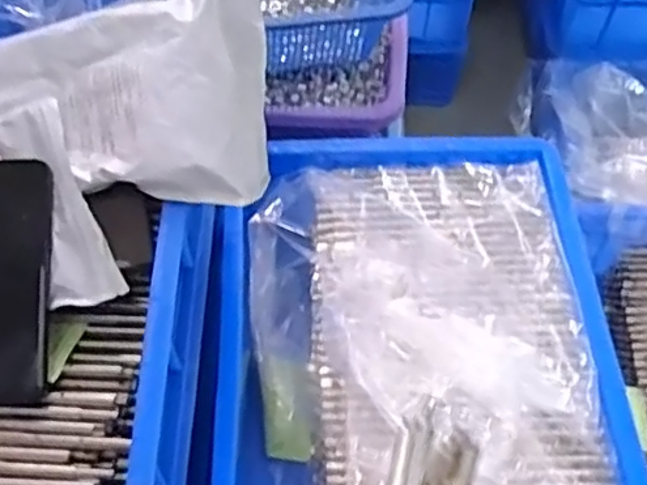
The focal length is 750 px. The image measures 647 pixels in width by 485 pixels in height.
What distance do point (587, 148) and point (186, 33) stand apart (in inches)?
23.16

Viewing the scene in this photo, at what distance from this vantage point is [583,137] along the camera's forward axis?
3.111 ft

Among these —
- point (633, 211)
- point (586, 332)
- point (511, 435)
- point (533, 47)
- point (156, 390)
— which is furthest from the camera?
point (533, 47)

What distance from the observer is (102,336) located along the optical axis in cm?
52.4

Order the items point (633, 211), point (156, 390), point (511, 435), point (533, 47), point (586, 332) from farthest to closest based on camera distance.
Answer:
1. point (533, 47)
2. point (633, 211)
3. point (586, 332)
4. point (511, 435)
5. point (156, 390)

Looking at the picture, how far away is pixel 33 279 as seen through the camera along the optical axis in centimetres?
50.0

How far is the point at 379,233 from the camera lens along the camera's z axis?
656 millimetres

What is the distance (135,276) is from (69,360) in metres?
0.070

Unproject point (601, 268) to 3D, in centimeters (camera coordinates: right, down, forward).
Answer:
(30.2, 2.9, 82.5)

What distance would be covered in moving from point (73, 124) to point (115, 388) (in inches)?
7.37

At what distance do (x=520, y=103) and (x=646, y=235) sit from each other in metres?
0.316

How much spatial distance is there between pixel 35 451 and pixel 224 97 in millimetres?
262

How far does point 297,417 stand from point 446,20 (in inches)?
25.77

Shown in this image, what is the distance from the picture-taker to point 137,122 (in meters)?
0.523

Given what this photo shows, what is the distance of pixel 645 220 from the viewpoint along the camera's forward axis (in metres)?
0.775

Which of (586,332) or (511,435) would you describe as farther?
(586,332)

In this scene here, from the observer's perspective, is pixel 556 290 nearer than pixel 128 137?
No

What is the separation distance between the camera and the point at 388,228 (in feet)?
2.156

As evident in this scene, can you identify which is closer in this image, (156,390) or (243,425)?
(156,390)

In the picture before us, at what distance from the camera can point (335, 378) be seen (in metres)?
0.578

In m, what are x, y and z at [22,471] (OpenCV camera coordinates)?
(-0.179, 0.137, 0.435)

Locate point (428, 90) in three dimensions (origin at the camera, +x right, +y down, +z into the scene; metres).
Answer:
(0.157, -0.228, 1.148)

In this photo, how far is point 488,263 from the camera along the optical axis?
638 millimetres
